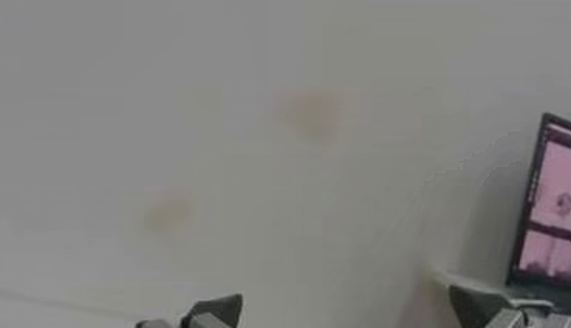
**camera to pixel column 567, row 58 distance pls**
~29.7 in

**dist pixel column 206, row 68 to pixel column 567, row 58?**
~21.3 in

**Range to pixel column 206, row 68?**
~26.1 in

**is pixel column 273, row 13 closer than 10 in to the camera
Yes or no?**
No

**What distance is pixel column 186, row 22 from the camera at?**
~25.8 in

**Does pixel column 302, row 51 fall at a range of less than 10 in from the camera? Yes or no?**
No

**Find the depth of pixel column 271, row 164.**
~27.1 in

